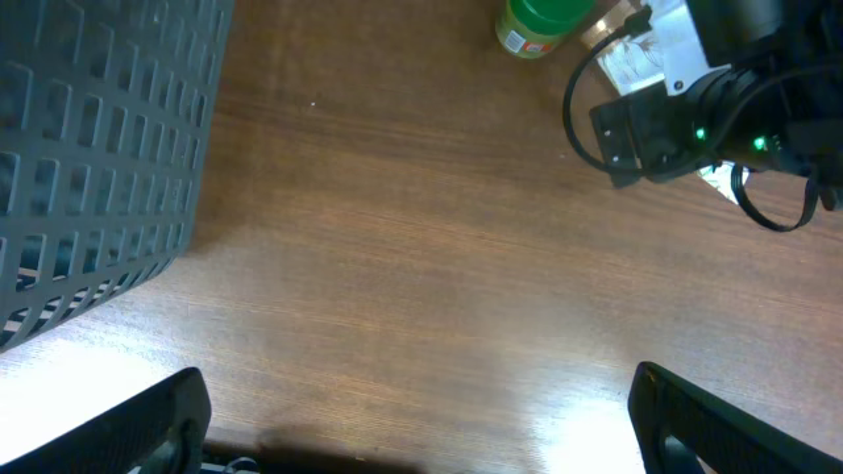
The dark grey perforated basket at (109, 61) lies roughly ten inches from the fingertips.
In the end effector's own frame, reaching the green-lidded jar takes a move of four inches to the right, three inches up and twelve inches forward.
